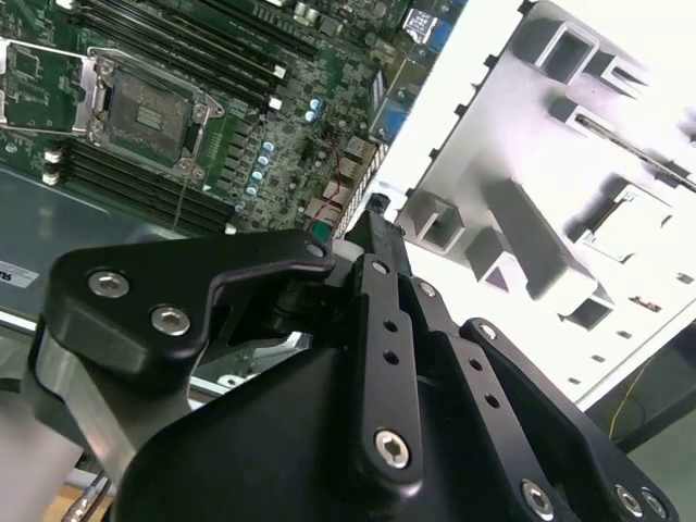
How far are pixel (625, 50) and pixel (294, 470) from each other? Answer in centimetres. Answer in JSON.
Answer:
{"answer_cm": 36.8}
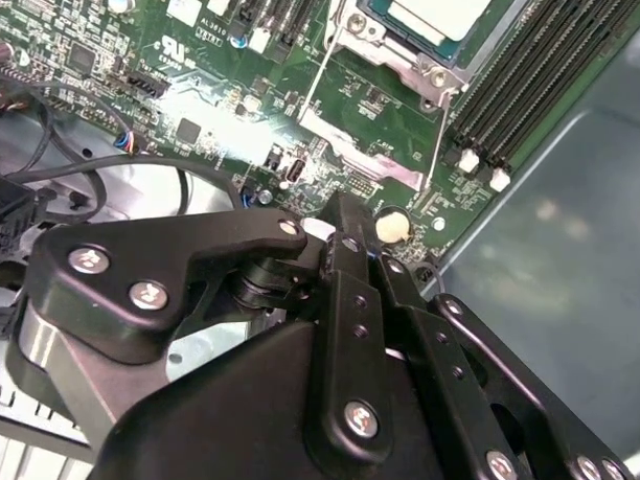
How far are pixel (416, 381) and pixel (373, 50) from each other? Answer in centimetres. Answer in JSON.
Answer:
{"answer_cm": 15.5}
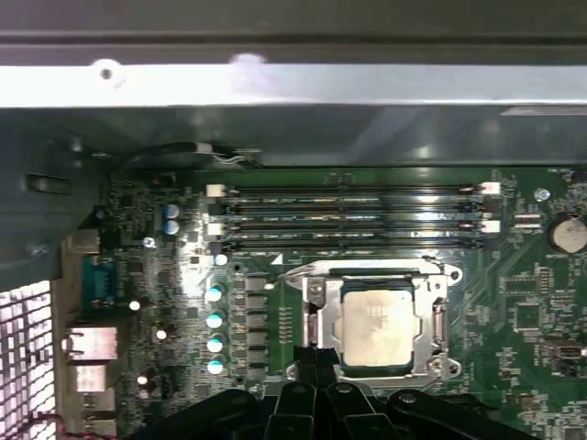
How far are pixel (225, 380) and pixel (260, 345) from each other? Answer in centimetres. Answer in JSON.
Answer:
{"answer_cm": 3.1}
